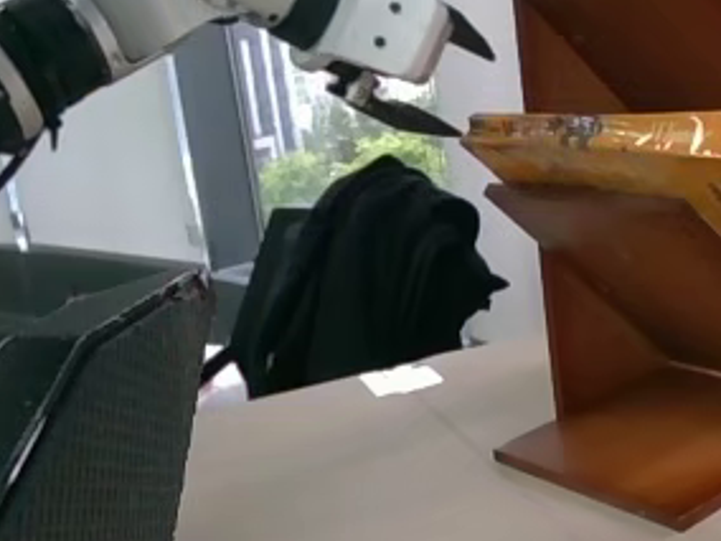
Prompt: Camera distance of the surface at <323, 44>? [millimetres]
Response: 559 millimetres

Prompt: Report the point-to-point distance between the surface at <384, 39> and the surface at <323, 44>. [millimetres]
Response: 34 millimetres

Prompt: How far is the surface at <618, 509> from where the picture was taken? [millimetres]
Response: 554 millimetres

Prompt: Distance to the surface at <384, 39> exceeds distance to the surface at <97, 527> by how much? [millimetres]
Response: 478 millimetres

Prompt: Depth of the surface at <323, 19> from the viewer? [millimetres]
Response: 556 millimetres

